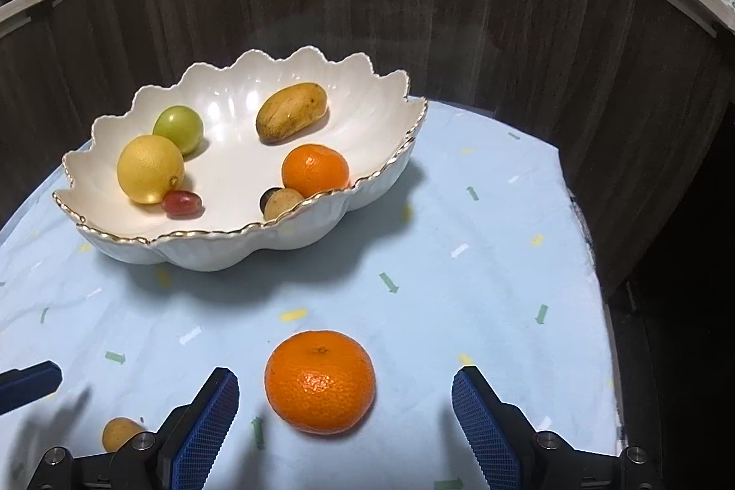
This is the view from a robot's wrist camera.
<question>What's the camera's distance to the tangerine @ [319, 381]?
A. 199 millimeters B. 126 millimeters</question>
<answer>B</answer>
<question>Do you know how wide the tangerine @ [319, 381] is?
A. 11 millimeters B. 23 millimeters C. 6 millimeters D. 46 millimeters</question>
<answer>D</answer>
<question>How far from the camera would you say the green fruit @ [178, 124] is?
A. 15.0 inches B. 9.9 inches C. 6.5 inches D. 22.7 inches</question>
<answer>B</answer>
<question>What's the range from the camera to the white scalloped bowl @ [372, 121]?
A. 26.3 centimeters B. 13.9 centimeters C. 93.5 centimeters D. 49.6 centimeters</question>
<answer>A</answer>
